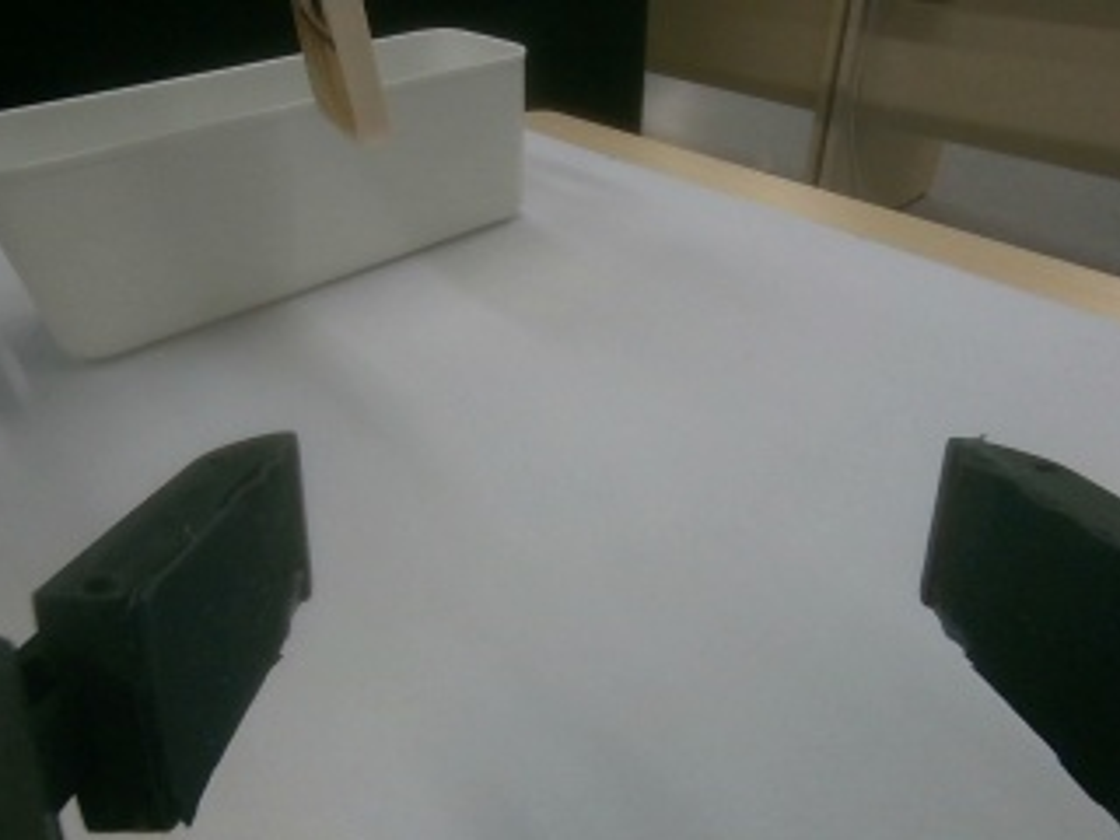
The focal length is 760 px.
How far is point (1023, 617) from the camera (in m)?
0.083
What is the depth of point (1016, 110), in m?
1.461
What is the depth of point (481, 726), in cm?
20.4
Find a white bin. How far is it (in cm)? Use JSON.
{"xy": [239, 180], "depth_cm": 34.8}
